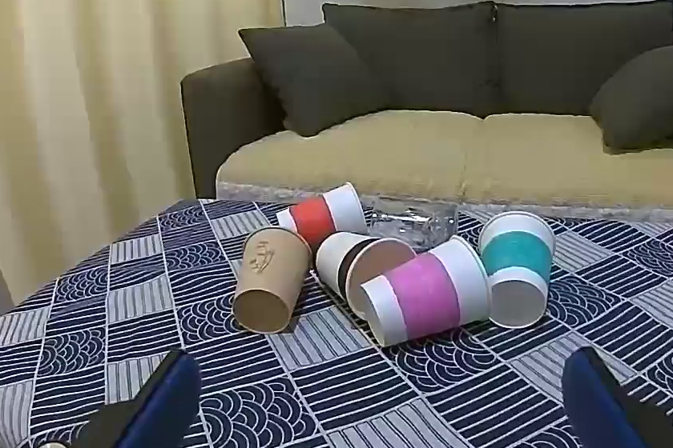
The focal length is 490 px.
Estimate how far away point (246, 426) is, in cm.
30.9
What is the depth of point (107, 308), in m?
0.46
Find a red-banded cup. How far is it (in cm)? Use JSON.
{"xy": [320, 214], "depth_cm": 53.1}
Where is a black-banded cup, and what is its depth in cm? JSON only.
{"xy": [363, 258], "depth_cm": 40.1}
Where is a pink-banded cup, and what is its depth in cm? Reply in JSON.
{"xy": [424, 290], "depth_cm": 37.2}
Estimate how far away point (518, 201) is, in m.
0.91
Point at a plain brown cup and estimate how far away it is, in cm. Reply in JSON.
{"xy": [267, 282], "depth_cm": 40.4}
